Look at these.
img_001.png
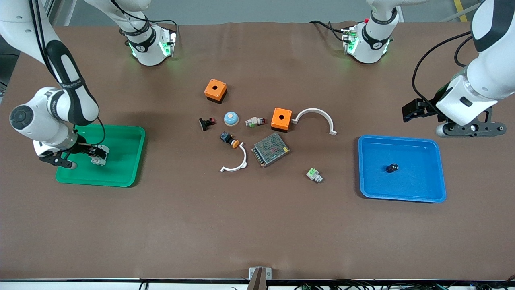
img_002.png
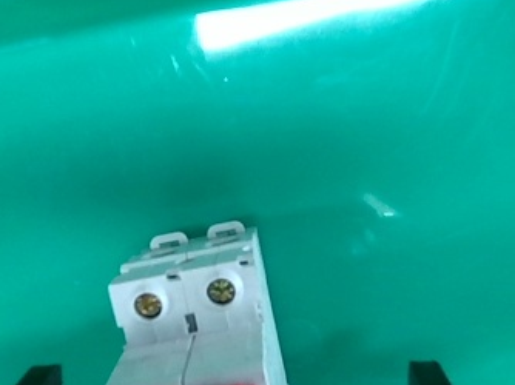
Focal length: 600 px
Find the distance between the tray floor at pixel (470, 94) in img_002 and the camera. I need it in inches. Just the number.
6.9
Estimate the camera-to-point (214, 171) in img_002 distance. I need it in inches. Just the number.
7.1
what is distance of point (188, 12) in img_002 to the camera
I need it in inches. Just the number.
6.7
